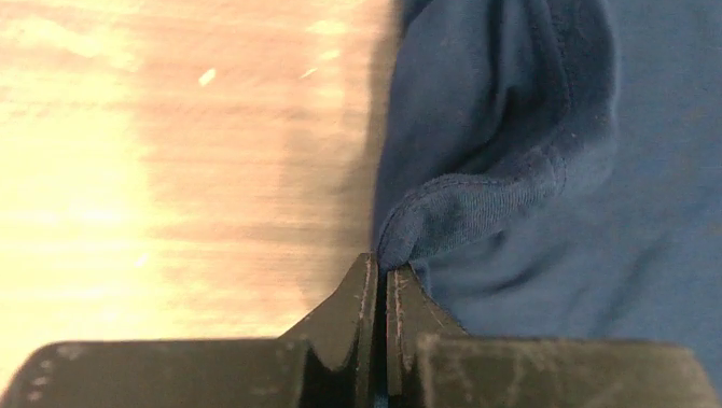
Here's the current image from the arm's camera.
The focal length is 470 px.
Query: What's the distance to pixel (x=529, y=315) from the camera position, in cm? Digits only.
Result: 20.5
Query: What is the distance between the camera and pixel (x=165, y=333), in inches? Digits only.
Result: 7.2
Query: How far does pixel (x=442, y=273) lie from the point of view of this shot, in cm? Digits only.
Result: 19.6
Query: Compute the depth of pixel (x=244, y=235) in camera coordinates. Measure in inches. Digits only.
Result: 7.2
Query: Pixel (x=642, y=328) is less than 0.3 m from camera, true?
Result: yes
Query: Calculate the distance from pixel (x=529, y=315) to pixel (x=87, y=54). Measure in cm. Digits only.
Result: 20.3
